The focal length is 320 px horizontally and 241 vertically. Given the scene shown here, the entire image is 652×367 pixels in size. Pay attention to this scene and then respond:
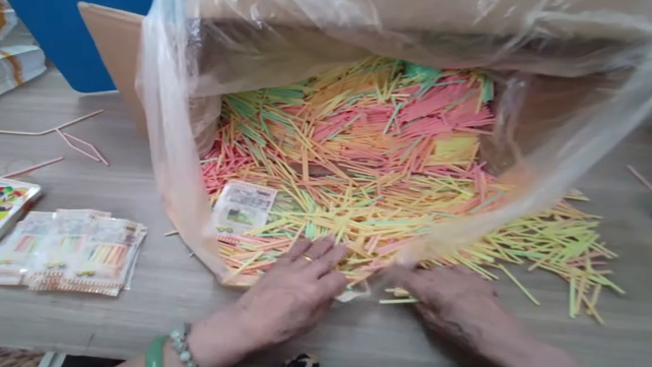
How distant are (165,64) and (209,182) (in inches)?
7.90

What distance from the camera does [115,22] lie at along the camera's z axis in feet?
0.805

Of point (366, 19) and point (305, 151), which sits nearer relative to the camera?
point (366, 19)

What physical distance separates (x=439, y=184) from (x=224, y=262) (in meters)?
0.318

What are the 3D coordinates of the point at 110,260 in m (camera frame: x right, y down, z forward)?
(-0.251, 0.121, 0.337)

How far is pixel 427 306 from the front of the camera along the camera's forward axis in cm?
36.0

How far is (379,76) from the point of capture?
47.0 centimetres

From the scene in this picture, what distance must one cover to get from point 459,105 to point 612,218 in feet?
0.996

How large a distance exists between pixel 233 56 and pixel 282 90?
8.15 inches

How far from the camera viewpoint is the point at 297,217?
414 millimetres

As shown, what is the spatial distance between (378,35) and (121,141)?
43.0cm

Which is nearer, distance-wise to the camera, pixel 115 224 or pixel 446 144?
pixel 115 224

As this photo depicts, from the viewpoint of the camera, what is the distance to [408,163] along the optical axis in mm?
482

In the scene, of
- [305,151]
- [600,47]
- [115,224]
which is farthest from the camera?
[305,151]

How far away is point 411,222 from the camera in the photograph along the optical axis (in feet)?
1.396

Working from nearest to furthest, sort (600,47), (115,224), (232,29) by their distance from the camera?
(232,29) → (600,47) → (115,224)

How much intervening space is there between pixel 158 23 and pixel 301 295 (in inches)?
13.37

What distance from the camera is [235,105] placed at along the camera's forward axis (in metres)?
0.434

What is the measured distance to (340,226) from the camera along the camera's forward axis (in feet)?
1.302

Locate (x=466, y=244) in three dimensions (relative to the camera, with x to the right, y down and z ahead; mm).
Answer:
(164, 97, 434)

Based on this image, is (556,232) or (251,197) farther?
(556,232)

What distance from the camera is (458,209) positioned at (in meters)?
0.461

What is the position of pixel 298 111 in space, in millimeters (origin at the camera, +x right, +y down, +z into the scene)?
(-41, -140, 462)
